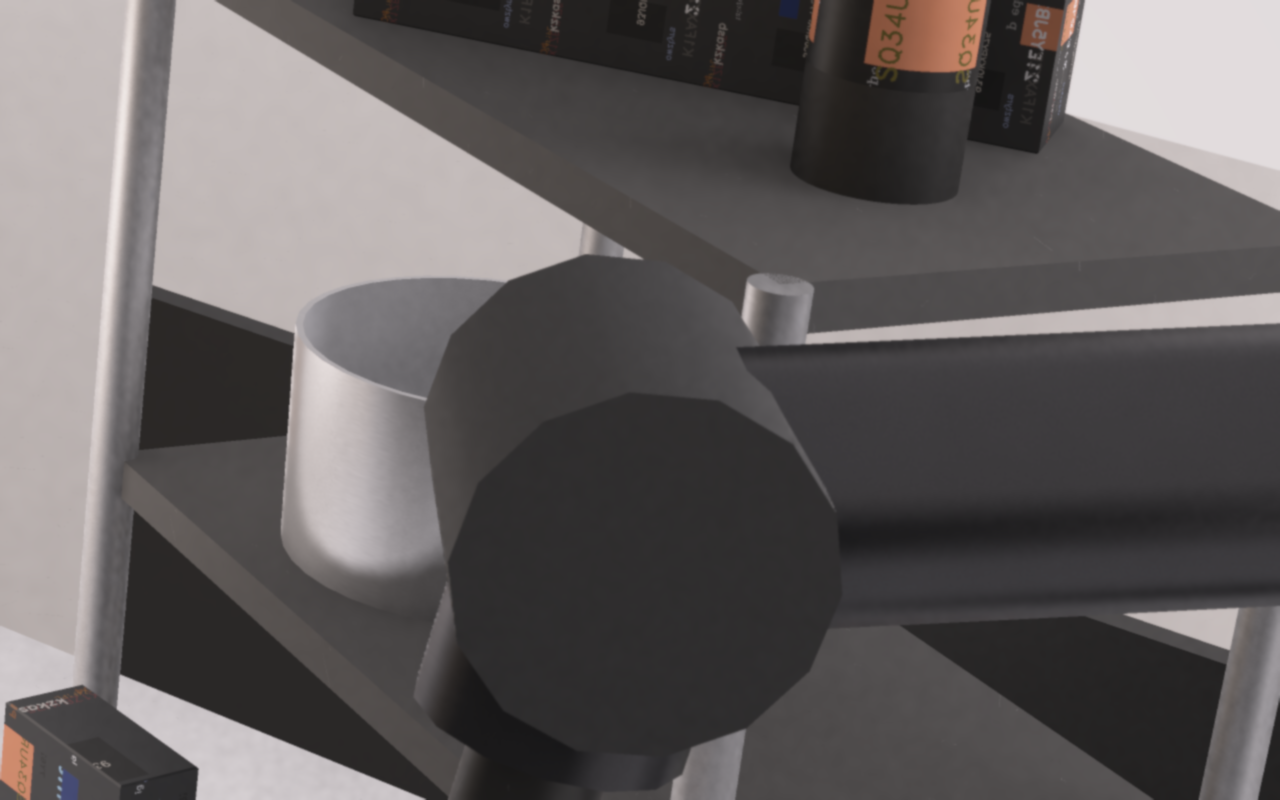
Query: Where along the depth axis is point x=88, y=684, counting from the camera? In feet, please. A rough figure will do.
Result: 5 ft
Query: Say which is more distant from the camera: point x=93, y=286 or point x=872, y=187.
Result: point x=93, y=286
Query: From this vantage point, how far off is point x=129, y=682? In feet, please. A rough figure will do.
Result: 6 ft
Query: Find the depth of point x=834, y=146. In feet, please. A rough figure will do.
Result: 4 ft
Query: Can you tell how far point x=58, y=685 is from the camera? In feet, please. A rough figure will do.
Result: 6 ft
Query: what is distance between point x=872, y=187 and point x=129, y=682
In feet, please. A rough figure will do.
Result: 3 ft
Query: How much is the distance from point x=88, y=684 to point x=834, y=146? In feet, please. A rough figure will do.
Result: 2 ft
